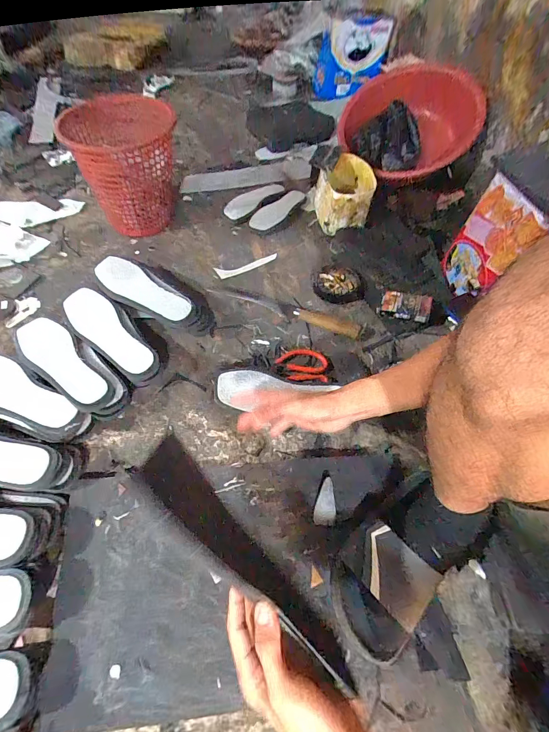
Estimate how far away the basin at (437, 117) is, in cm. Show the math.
Endpoints: (337, 122), (486, 122)
Real size ≈ 39.6 cm
Size in the image = 486 - 337 = 149 px
Focal length ≈ 330 px
Depth = focal length × real size / size in the image = 330 × 39.6 / 149 = 87.7 cm
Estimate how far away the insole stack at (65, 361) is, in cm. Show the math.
Endpoints: (23, 325), (121, 408)
Real size ≈ 24.2 cm
Size in the image = √((121 - 23)² + (408 - 325)²) = 128 px
Depth = focal length × real size / size in the image = 330 × 24.2 / 128 = 62.4 cm
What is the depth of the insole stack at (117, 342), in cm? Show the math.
Endpoints: (72, 293), (154, 376)
Real size ≈ 23.3 cm
Size in the image = √((154 - 72)² + (376 - 293)²) = 117 px
Depth = focal length × real size / size in the image = 330 × 23.3 / 117 = 65.7 cm
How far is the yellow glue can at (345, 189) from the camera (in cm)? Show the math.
Endpoints: (345, 152), (345, 229)
Real size ≈ 20.1 cm
Size in the image = 229 - 152 = 77 px
Depth = focal length × real size / size in the image = 330 × 20.1 / 77 = 86.1 cm
